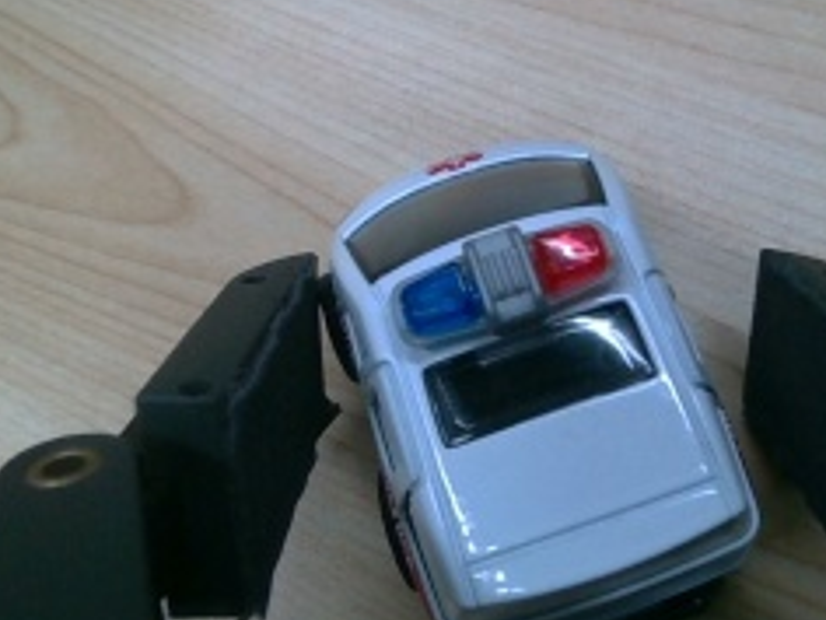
**I'm curious how long the toy police car is.
(A) 3.8 cm (B) 5.4 cm**
B

**What's the actual width across the toy police car?
(A) 3.3 cm (B) 2.2 cm (C) 4.9 cm**
A

**How much distance separates the camera from the toy police car?
(A) 29.9 cm (B) 11.9 cm (C) 7.5 cm (D) 18.8 cm**
C

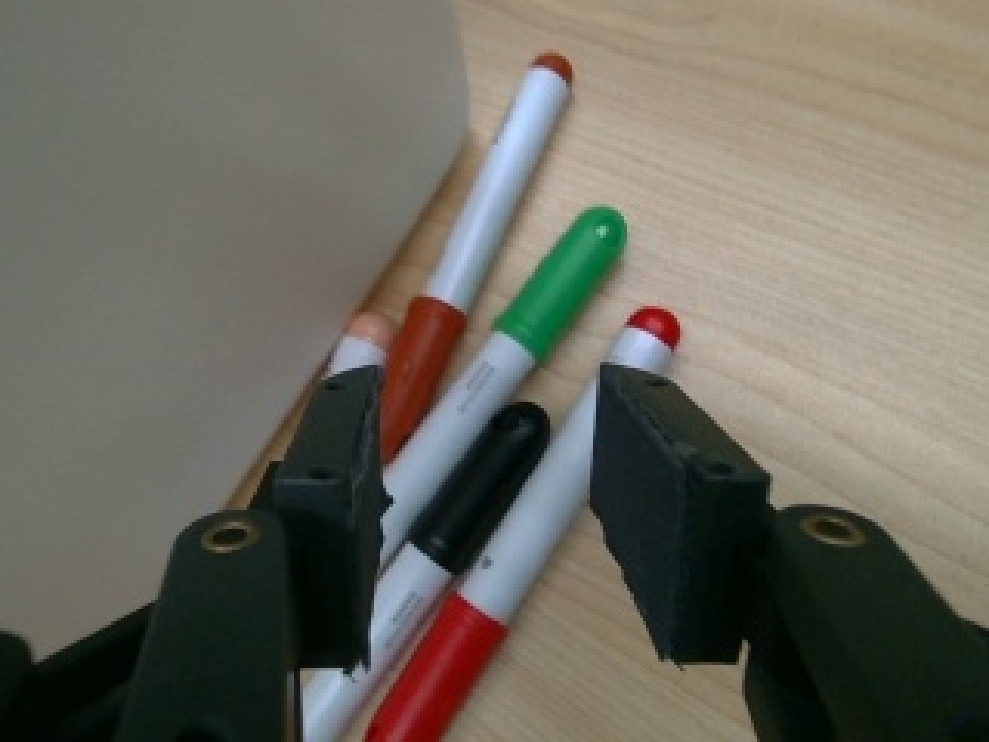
**I'm curious how long the green-capped marker at 560,285 is.
(A) 7.2 cm (B) 11.6 cm (C) 4.4 cm**
C

**What's the actual width across the green-capped marker at 560,285?**
1.7 cm

**How much distance separates the camera from the red-capped marker at 551,493?
(A) 16.5 cm (B) 11.7 cm**
A

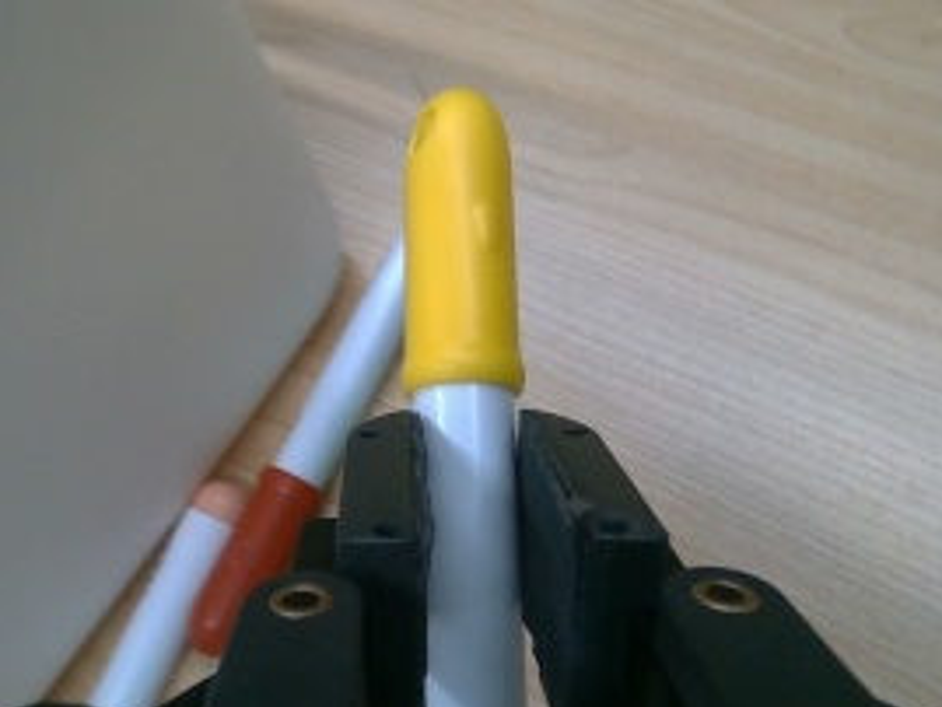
**What's the actual width across the yellow cap?**
1.5 cm

**How much distance separates the camera from the red-capped marker?
(A) 32.7 cm (B) 18.1 cm**
B

